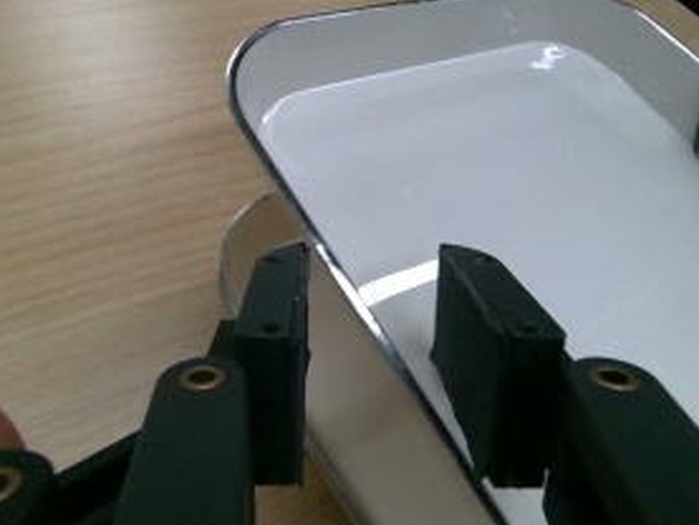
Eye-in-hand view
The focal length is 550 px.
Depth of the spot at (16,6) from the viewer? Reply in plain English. The spot at (16,6) appears at a camera distance of 223 millimeters.
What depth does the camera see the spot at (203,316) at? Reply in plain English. By my estimate, the spot at (203,316) is 163 millimeters from the camera.
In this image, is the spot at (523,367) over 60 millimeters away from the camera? Yes.
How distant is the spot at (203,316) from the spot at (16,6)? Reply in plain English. The straight-line distance between the spot at (16,6) and the spot at (203,316) is 168 millimeters.
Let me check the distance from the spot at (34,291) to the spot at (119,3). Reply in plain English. A straight line from the spot at (34,291) to the spot at (119,3) would be 153 millimeters long.
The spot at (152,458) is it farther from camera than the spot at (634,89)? No.
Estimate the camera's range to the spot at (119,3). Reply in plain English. By my estimate, the spot at (119,3) is 241 millimeters from the camera.
